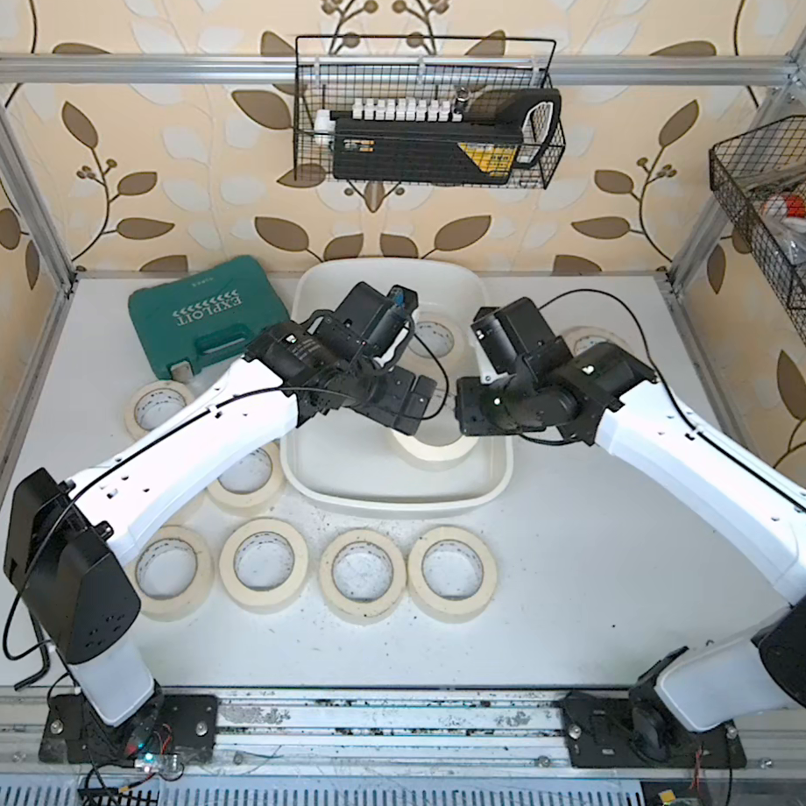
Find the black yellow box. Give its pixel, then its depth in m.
(500, 133), 0.850 m
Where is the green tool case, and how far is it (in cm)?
(173, 320), 110.8 cm
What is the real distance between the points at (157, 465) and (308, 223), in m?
0.78
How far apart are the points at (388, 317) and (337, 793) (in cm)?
54.0
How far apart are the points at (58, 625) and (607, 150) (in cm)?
102.9
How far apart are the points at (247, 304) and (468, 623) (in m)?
0.61
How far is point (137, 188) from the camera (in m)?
1.12
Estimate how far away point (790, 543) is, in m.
0.44
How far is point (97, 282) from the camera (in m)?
1.25
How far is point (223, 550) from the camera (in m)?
0.87
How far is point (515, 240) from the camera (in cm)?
120.7
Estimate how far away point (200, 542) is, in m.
0.87
